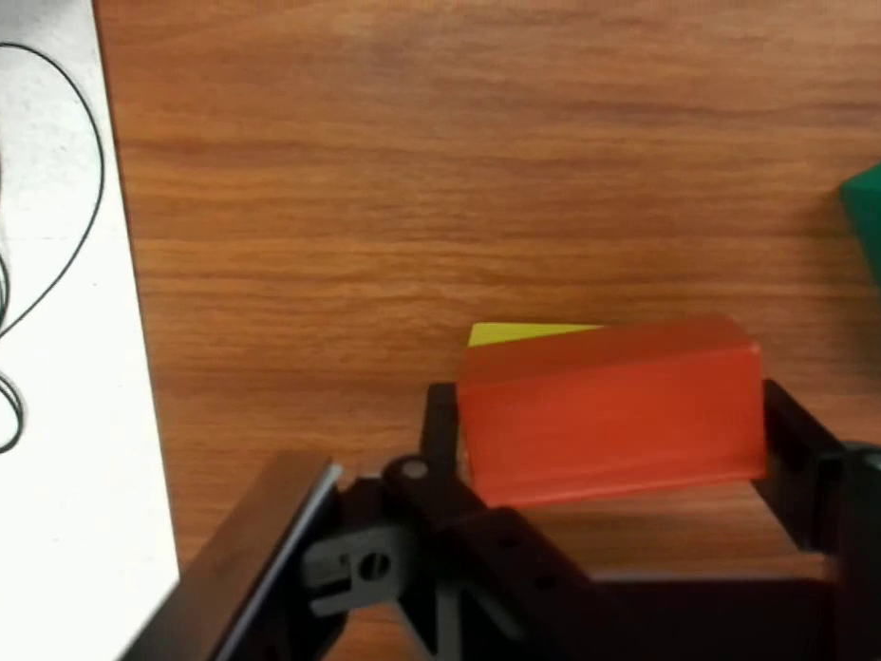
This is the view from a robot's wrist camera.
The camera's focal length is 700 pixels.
<question>The red-orange block at (612, 417) — how wide is it in reality?</question>
<answer>0.038 meters</answer>
<question>Need to know how long the red-orange block at (612, 417) is before moving on.</question>
<answer>0.062 meters</answer>
